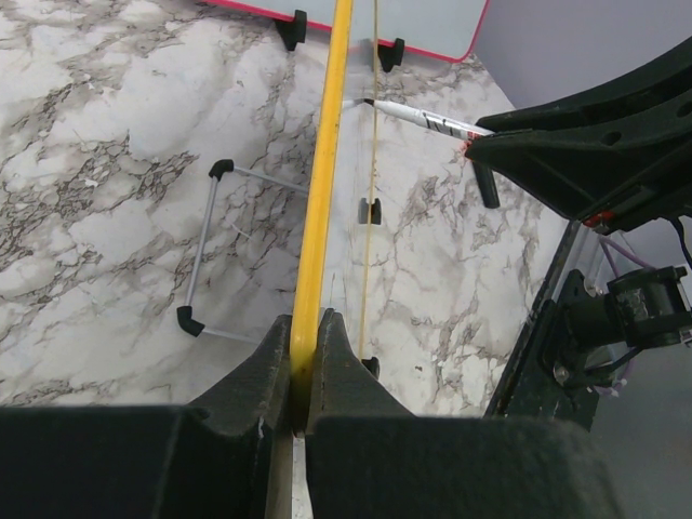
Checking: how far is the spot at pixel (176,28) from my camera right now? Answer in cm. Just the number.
43.1
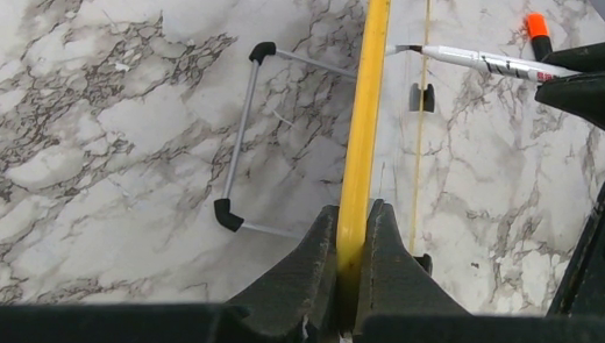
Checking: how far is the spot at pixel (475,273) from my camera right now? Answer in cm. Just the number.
44.1
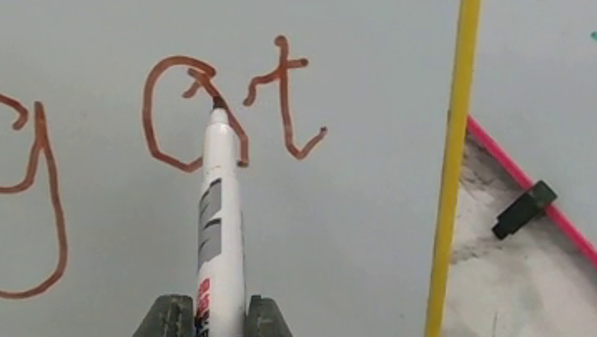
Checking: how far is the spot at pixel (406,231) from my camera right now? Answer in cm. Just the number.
27.6
